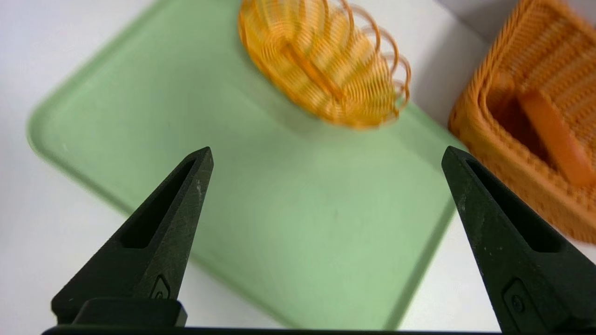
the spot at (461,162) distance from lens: 105 mm.
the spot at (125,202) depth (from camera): 264 mm.
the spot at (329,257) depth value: 297 mm.
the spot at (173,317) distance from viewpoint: 55 mm.
